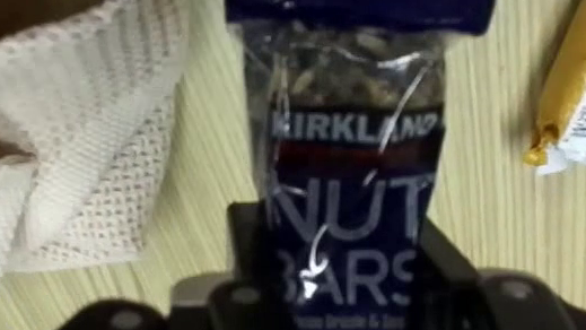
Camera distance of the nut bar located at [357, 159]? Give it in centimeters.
14.0 centimeters
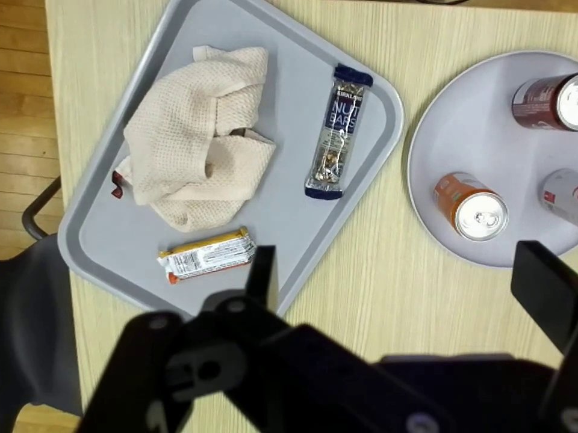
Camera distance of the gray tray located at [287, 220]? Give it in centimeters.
56.5 centimeters
